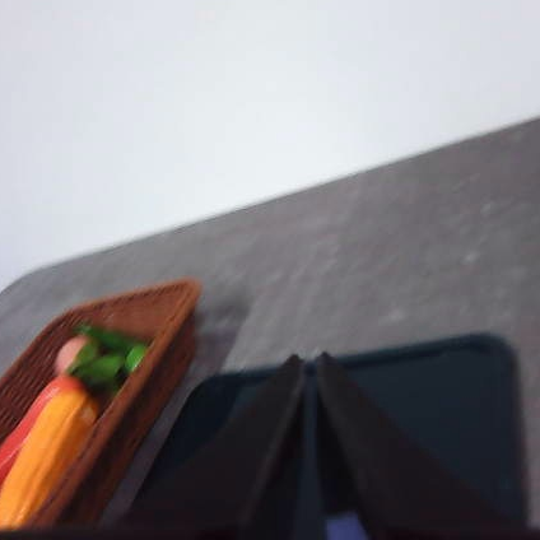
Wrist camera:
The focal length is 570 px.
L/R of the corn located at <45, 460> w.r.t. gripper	Left
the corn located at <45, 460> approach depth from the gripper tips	234 mm
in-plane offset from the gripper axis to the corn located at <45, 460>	Left by 194 mm and down by 240 mm
